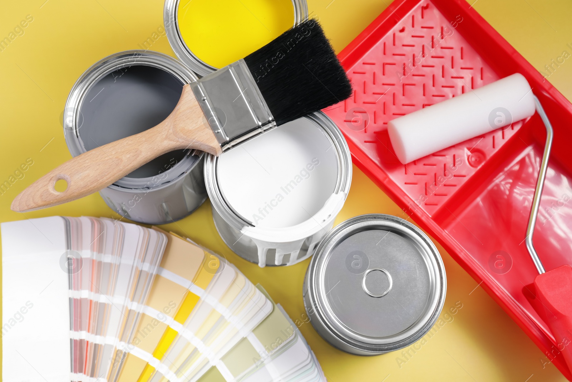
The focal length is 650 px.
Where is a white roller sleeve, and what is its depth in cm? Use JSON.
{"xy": [462, 117], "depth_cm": 49.3}
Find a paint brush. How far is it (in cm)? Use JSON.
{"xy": [213, 112], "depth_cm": 41.4}
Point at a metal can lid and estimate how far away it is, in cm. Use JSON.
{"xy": [376, 283], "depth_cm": 47.0}
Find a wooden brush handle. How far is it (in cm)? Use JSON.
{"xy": [123, 157], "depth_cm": 39.7}
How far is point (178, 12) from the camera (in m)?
0.467
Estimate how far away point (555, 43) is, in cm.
54.6
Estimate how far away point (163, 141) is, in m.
0.407
